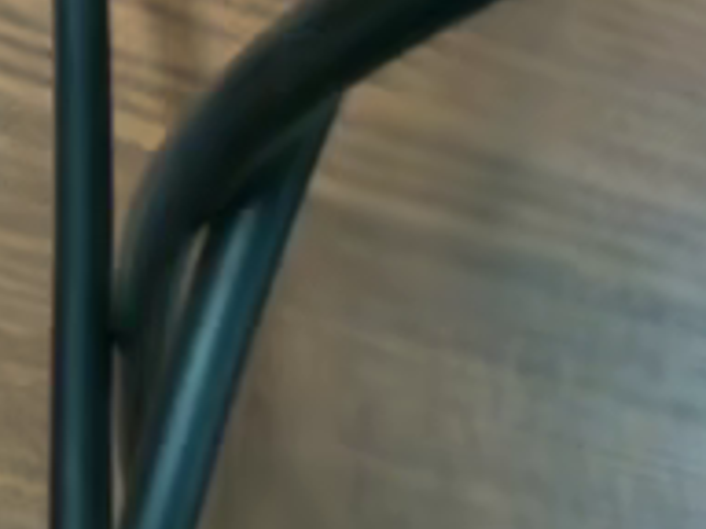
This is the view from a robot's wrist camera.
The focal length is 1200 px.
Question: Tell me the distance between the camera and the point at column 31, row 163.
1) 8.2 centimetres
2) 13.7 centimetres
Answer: 2

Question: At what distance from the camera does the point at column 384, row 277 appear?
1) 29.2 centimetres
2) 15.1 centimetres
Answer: 2

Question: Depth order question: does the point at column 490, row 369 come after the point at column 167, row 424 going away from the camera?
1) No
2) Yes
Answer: 2

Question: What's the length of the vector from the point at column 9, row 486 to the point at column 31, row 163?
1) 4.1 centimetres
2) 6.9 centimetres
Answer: 1

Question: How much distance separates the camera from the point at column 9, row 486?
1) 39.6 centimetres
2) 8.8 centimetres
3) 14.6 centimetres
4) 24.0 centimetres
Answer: 3

